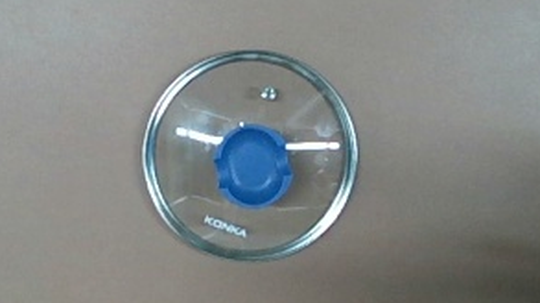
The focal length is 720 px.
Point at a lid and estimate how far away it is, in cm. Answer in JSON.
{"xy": [249, 152], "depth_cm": 52.9}
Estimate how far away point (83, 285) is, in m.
0.601
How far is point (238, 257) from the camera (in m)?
0.597
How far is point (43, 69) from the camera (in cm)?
57.2
